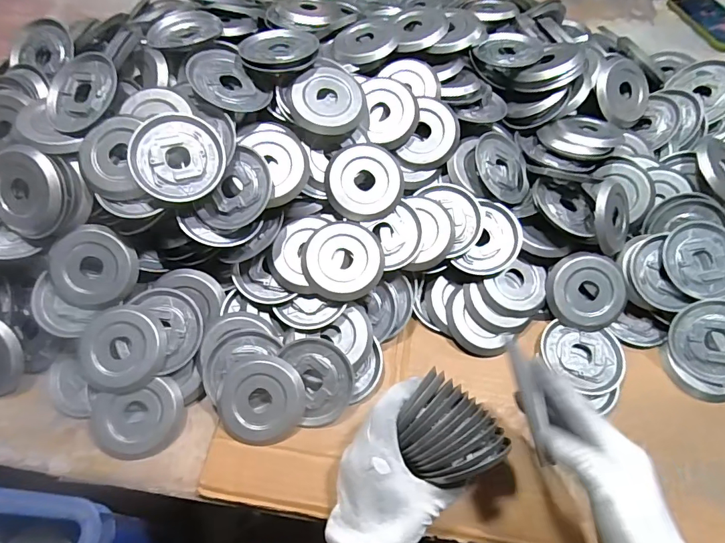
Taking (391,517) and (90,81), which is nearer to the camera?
(391,517)

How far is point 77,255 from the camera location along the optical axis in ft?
1.48

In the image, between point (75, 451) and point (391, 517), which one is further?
point (75, 451)

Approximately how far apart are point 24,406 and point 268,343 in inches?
10.37

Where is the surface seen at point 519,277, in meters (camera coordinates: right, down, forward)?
(0.178, 0.006, 0.499)

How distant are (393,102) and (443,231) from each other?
6.37 inches

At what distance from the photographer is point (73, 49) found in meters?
0.52

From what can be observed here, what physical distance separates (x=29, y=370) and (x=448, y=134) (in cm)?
52.5

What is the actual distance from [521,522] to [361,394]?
18.4 cm

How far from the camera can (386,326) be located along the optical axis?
474 mm

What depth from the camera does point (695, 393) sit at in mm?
465

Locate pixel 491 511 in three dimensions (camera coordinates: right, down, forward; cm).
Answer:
(11.7, 21.9, 40.1)

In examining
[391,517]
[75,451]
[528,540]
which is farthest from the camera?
[75,451]

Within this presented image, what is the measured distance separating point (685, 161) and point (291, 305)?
0.50 meters

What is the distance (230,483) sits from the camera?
40.6 centimetres

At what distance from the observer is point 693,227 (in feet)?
1.62

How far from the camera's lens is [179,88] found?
0.46 meters

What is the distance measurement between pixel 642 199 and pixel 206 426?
550 millimetres

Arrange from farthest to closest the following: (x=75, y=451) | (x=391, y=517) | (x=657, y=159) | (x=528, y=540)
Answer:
(x=657, y=159) → (x=75, y=451) → (x=528, y=540) → (x=391, y=517)

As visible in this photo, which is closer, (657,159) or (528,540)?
(528,540)

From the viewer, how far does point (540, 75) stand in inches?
21.32

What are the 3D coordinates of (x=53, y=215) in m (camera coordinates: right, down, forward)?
(-0.304, -0.055, 0.434)

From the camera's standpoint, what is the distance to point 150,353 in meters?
0.44
